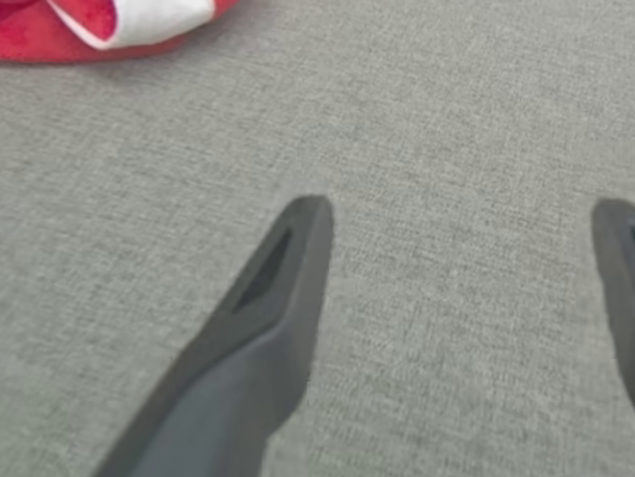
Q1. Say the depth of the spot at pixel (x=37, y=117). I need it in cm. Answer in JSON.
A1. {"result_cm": 22.5}

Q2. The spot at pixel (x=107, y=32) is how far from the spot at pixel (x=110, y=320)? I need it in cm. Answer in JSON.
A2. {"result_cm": 9.4}

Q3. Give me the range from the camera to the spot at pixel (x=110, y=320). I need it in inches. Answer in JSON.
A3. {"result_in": 7.0}

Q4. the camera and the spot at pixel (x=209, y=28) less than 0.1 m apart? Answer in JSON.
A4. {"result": false}

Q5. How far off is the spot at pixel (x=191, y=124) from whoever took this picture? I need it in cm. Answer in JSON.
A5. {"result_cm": 22.1}

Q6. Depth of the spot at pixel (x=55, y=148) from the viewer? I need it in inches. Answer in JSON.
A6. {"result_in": 8.5}

